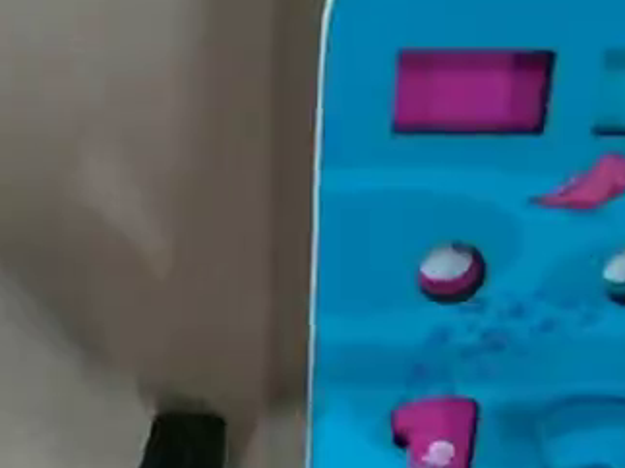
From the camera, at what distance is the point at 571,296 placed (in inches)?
5.60

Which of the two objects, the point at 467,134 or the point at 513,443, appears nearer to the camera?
the point at 467,134

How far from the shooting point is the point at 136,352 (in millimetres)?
145

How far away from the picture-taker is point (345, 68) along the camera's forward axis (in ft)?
0.400

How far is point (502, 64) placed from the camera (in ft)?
0.410

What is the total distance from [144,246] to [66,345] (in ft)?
0.089

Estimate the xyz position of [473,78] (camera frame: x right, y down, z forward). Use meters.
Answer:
(0.026, -0.026, 0.126)

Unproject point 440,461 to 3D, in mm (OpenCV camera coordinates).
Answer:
(25, 46, 156)

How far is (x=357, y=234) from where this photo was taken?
13.5 centimetres

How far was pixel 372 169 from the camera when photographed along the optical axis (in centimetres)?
13.0

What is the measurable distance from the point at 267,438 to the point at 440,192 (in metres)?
0.062

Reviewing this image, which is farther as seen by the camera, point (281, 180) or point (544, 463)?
point (544, 463)

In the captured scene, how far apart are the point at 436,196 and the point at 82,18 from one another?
0.219 ft

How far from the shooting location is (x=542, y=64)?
0.125 meters

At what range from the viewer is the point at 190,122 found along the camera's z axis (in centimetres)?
12.7

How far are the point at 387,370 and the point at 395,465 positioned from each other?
0.074 ft

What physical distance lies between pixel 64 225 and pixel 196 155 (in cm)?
2.8

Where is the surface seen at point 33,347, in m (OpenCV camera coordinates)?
(-0.055, 0.022, 0.143)

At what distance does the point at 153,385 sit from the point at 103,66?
0.064 meters

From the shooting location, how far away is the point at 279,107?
5.00 inches
